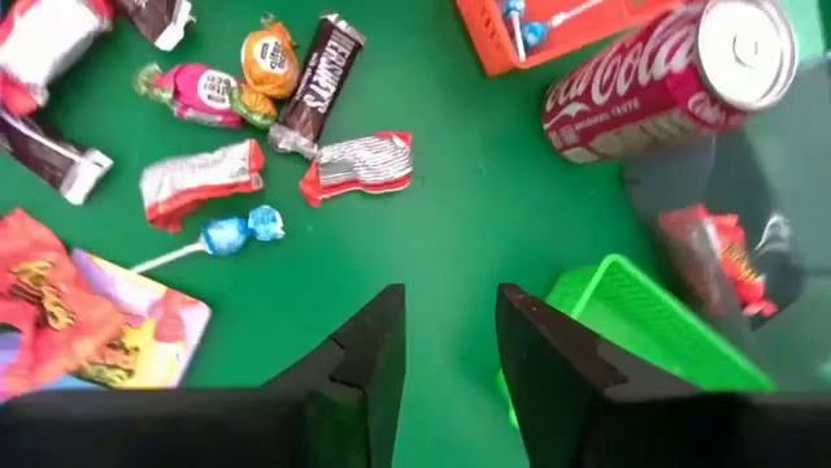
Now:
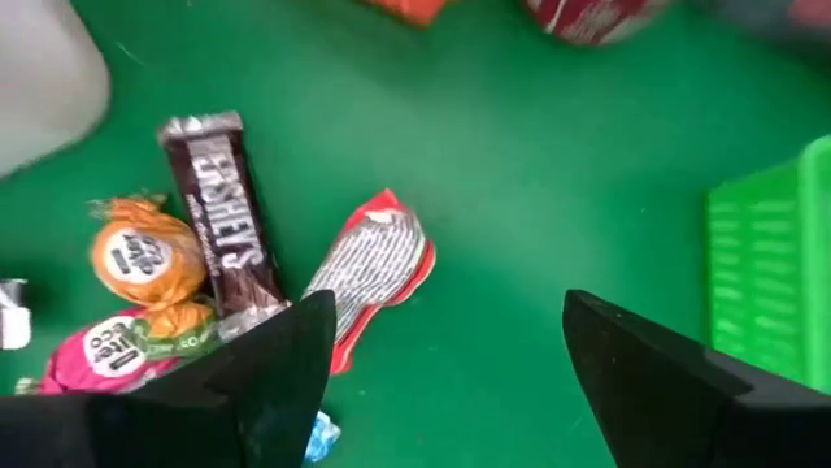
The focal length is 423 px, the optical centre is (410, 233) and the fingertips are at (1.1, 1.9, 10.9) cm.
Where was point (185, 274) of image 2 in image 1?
[283, 85]
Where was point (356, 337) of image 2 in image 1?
[335, 192]
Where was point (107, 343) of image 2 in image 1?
[215, 83]
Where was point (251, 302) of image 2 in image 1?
[298, 128]
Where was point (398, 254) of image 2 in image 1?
[393, 164]
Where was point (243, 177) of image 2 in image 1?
[345, 68]
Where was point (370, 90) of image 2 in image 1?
[437, 85]
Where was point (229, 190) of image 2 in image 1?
[334, 67]
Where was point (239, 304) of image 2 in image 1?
[293, 124]
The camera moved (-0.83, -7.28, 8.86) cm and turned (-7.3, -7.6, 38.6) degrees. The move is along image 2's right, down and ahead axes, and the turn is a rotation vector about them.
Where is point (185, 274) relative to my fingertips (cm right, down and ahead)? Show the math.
Same point in image 1: (283, 85)
Lens distortion: small
Without the rotation = (283, 85) rotated by (7.3, 7.6, -38.6) degrees = (254, 129)
Parallax in y = 129 − 274 = -145 px
Pixels from centre = 129 − 233 = -104 px
Depth = (focal length × move down − pixels from centre × move ahead) ÷ parallax = (423 × (-7.28) − (-104) × 8.86) ÷ (-145) = (-3079.44 − (-921.44)) ÷ (-145) = -2158 ÷ (-145) = 14.9 cm
Right of the camera = (x − centre x) × depth ÷ focal length = (185 − 410) × 14.9 ÷ 423 = -7.9 cm
Down from the camera = (y − centre y) × depth ÷ focal length = (274 − 233) × 14.9 ÷ 423 = 1.4 cm
Offset = (right, down, depth) − fingertips = (-7.9, 1.4, 14.9) − (1.1, 1.9, 10.9) = (-9.0, -0.5, 4.0) cm
Would the fingertips close on that exact spot? no
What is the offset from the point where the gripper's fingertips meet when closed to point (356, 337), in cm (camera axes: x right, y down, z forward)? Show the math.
Same point in image 1: (335, 192)
Lens distortion: small
Without the rotation = (335, 192) rotated by (7.3, 7.6, -38.6) degrees = (361, 180)
Parallax in y = 180 − 337 = -157 px
Pixels from centre = 180 − 233 = -53 px
Depth = (focal length × move down − pixels from centre × move ahead) ÷ parallax = (423 × (-7.28) − (-53) × 8.86) ÷ (-157) = (-3079.44 − (-469.58)) ÷ (-157) = -2609.86 ÷ (-157) = 16.6 cm
Right of the camera = (x − centre x) × depth ÷ focal length = (356 − 410) × 16.6 ÷ 423 = -2.1 cm
Down from the camera = (y − centre y) × depth ÷ focal length = (337 − 233) × 16.6 ÷ 423 = 4.1 cm
Offset = (right, down, depth) − fingertips = (-2.1, 4.1, 16.6) − (1.1, 1.9, 10.9) = (-3.2, 2.2, 5.7) cm
Would the fingertips close on that exact spot? no
